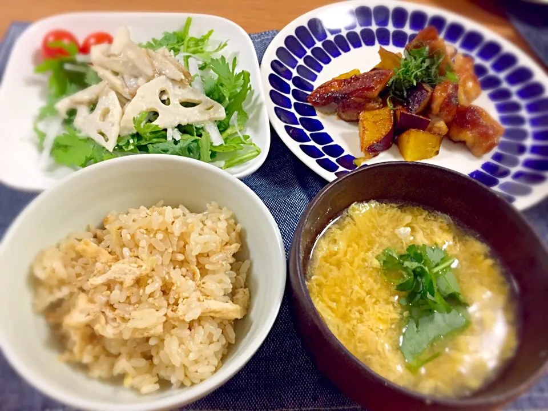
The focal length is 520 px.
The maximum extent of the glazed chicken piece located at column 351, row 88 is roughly 0.06 m.
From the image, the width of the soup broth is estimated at 0.10 m.
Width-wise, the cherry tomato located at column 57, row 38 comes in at 0.02 m.
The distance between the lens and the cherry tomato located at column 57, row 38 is 0.31 m.
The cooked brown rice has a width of 0.09 m.
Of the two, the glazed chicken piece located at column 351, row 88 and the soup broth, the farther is the glazed chicken piece.
